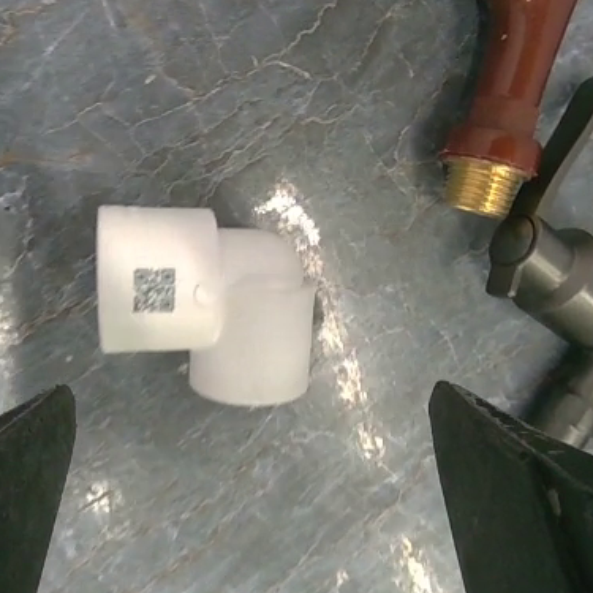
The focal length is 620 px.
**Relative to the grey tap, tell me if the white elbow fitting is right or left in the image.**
left

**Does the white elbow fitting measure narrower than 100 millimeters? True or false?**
True.

